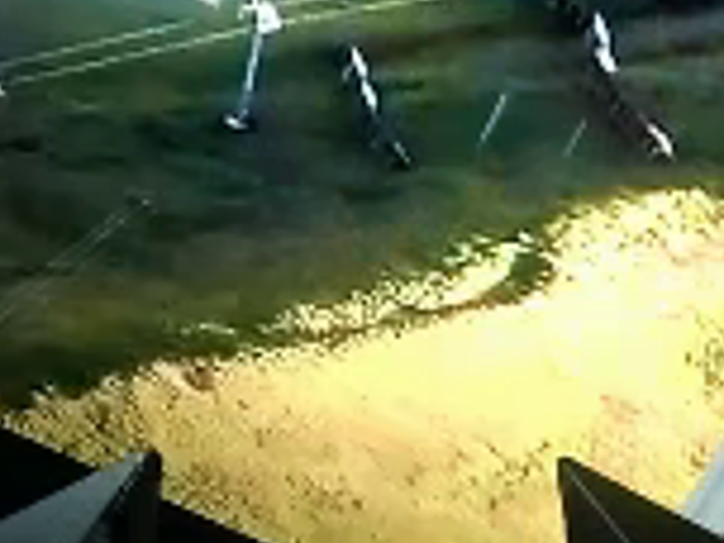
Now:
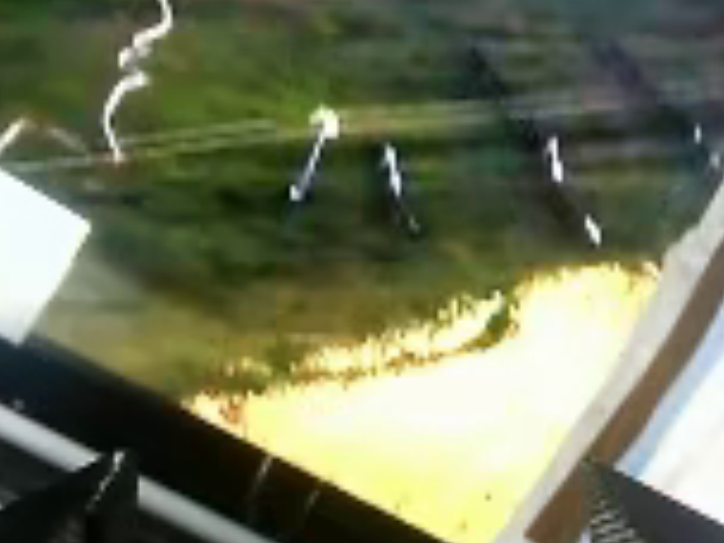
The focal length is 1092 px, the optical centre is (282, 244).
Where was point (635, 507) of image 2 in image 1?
on the gripper
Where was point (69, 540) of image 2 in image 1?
on the gripper
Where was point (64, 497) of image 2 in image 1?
on the gripper
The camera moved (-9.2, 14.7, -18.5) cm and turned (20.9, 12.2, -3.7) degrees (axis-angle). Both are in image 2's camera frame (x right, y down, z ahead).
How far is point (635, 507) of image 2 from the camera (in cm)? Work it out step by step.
In image 1: it moves with the camera, so can't triangulate
Estimated depth ≈ 14.0 cm
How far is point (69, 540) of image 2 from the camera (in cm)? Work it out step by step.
In image 1: it moves with the camera, so can't triangulate
Estimated depth ≈ 13.5 cm
